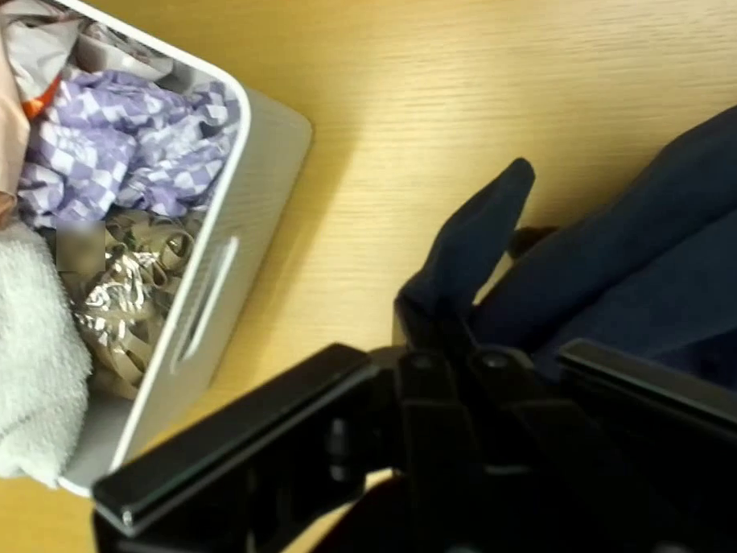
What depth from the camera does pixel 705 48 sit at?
0.411 m

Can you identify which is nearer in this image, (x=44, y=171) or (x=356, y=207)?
(x=44, y=171)

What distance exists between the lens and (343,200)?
1.581 feet

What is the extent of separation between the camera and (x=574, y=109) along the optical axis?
43.4cm

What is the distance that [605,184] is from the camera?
43.8cm

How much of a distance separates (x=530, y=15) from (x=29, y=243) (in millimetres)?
391

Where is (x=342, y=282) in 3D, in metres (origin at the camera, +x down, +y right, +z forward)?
(0.005, -0.022, 0.494)

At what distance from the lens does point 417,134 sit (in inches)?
18.11

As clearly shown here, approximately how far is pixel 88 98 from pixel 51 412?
0.730ft

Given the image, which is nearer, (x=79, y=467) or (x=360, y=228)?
(x=79, y=467)

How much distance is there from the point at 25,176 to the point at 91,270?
8.0cm

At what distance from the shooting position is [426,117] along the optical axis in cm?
45.6

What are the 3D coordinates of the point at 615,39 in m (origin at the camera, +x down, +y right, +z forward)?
(-0.164, 0.169, 0.421)

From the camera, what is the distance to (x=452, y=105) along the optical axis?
1.478ft

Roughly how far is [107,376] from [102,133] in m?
0.184

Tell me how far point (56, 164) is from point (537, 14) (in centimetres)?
36.2

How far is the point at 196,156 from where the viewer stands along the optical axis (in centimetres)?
45.1

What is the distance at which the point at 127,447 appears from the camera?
0.378 m

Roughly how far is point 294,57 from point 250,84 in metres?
0.043

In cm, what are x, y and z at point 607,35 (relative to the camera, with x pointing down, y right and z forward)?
(-16.7, 16.4, 42.1)
